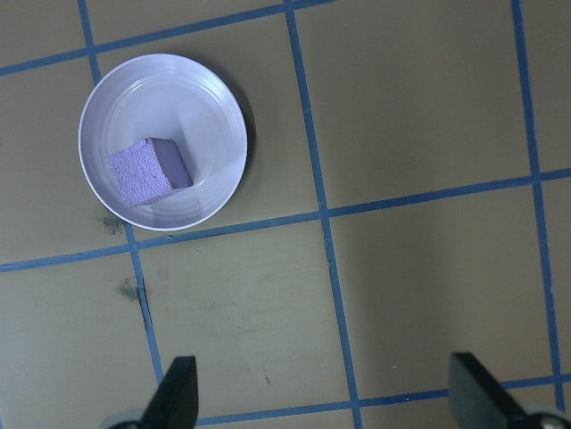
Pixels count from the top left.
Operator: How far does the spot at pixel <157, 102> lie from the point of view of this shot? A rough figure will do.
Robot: About 0.49 meters
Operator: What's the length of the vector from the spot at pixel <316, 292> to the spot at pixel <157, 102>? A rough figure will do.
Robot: About 0.29 meters
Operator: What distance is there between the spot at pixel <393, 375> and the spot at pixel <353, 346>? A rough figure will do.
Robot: About 0.06 meters
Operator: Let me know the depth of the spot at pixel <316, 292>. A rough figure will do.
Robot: About 0.50 meters
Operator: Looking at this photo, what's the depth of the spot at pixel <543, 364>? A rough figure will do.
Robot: About 0.48 meters
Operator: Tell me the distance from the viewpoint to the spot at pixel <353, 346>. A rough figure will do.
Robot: About 0.50 meters
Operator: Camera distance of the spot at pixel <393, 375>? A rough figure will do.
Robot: About 0.50 meters
